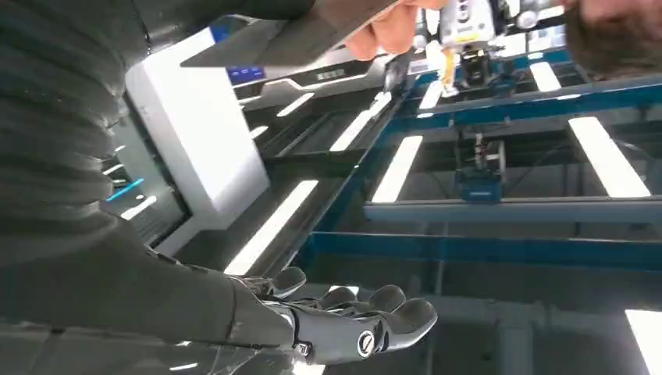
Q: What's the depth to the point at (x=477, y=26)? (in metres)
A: Approx. 1.63 metres.
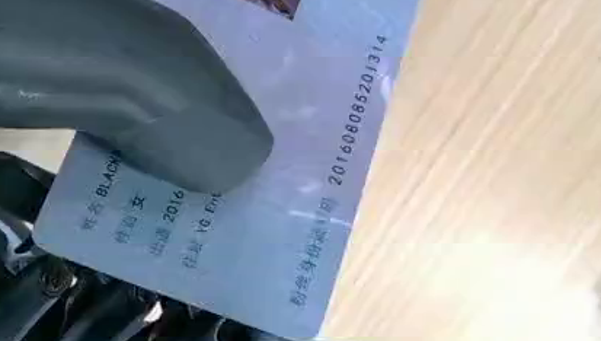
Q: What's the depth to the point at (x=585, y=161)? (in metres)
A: Approx. 0.30 metres.
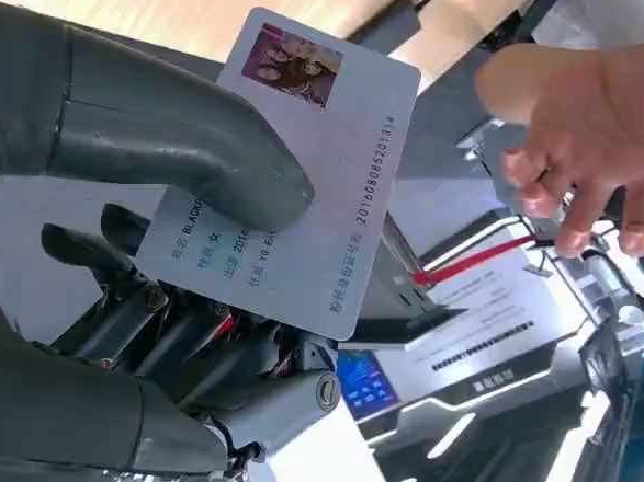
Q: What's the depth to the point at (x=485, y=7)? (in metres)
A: Approx. 0.52 metres.
